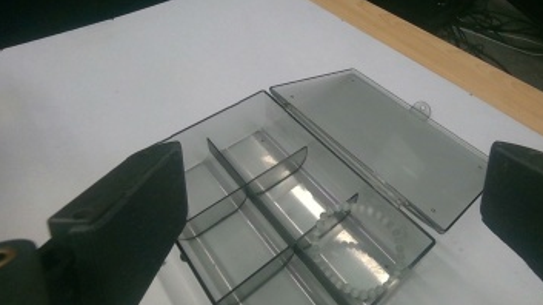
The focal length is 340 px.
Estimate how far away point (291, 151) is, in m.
0.300
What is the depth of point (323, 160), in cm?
26.5
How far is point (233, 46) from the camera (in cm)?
41.8
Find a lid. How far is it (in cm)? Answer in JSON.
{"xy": [423, 168], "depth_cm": 29.1}
